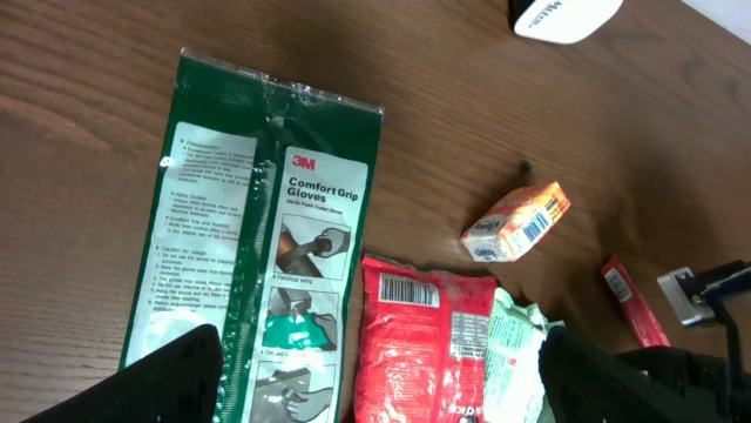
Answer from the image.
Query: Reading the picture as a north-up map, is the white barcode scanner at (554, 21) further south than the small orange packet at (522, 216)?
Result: no
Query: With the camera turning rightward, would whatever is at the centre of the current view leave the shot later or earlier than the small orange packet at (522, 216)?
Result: earlier
